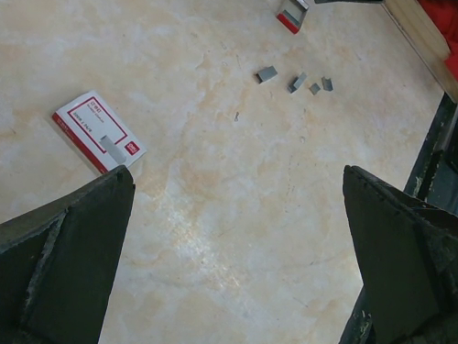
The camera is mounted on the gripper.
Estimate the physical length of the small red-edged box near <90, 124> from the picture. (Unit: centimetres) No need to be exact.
My estimate is 7cm.

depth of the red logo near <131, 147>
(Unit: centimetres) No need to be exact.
29cm.

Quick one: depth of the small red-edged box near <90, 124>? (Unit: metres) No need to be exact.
Around 0.28m.

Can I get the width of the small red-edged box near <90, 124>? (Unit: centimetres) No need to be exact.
Around 4cm, I'd say.

